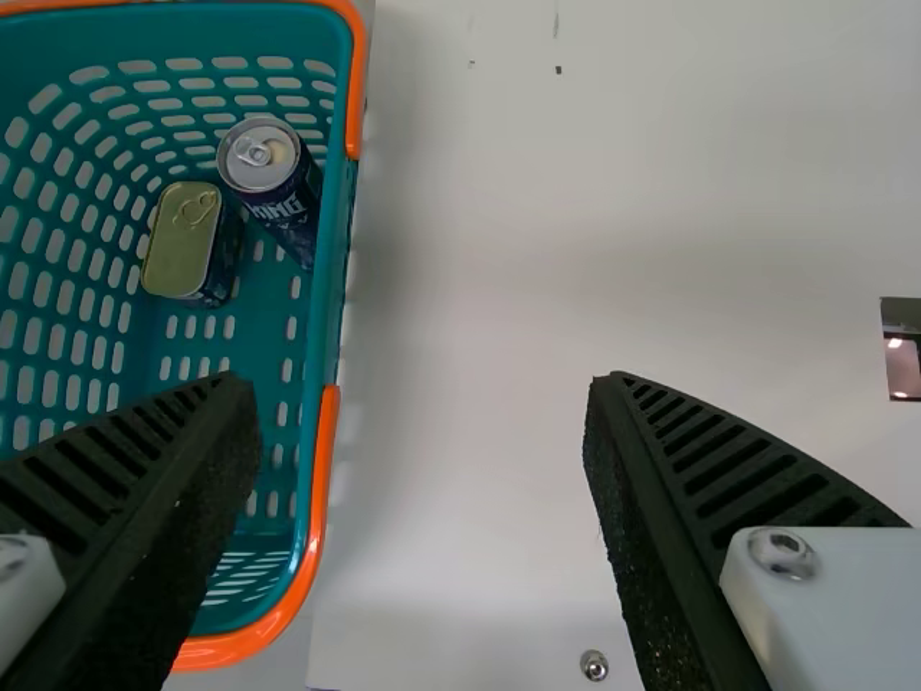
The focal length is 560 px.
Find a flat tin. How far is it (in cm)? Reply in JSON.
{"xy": [183, 242], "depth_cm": 45.7}
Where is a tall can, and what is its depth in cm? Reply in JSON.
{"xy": [266, 157], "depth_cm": 35.3}
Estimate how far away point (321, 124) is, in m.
0.44
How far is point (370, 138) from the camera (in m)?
0.37
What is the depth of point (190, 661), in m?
0.25
